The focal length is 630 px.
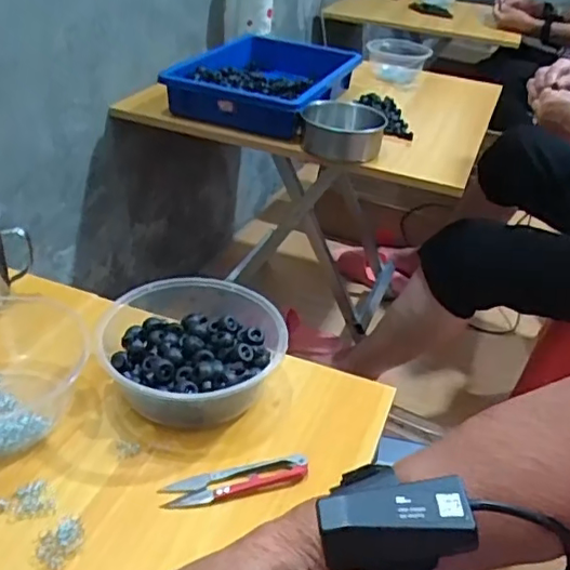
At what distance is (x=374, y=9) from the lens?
1.772m

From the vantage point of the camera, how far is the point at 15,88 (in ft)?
2.725

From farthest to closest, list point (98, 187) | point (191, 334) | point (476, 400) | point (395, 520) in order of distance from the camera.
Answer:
point (476, 400), point (98, 187), point (191, 334), point (395, 520)

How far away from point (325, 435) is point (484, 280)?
54.9 centimetres

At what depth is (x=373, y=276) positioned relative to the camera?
1530 mm

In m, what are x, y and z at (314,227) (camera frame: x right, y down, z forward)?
(0.057, -0.111, 1.219)

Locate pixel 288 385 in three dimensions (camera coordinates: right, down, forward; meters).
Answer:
(0.003, 0.084, 0.522)

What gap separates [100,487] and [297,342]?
0.945 metres

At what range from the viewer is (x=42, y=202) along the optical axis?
3.174ft

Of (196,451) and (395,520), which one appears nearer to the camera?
(395,520)

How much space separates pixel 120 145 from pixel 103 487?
750mm

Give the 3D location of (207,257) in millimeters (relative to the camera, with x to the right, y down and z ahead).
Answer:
(-195, -67, 1570)

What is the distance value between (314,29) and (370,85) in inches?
20.20

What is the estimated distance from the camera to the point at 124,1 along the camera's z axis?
41.03 inches

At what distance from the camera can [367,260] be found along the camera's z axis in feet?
4.995

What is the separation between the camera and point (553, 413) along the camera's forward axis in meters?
0.318

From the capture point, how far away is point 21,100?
2.775ft

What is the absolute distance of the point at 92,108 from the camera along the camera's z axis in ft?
3.222

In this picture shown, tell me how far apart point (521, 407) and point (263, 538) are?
151 mm

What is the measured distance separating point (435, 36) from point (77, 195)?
1362 millimetres

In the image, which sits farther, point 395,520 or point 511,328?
point 511,328

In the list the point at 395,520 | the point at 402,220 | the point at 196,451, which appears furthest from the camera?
the point at 402,220

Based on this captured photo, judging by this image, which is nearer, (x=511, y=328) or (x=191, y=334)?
(x=191, y=334)
